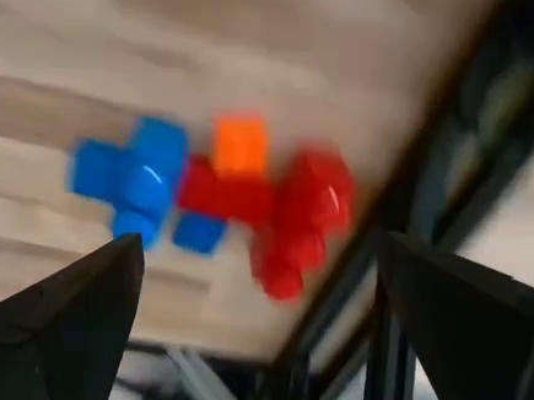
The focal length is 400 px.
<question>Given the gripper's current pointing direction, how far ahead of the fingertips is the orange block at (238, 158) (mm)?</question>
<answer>Close to 143 millimeters.</answer>
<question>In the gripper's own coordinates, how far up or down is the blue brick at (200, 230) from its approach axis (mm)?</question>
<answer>It's 74 millimeters down in the gripper's frame.</answer>
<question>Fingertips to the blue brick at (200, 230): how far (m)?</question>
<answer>0.171 meters away.</answer>
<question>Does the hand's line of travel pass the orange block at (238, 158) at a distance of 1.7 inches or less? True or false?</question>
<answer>True</answer>
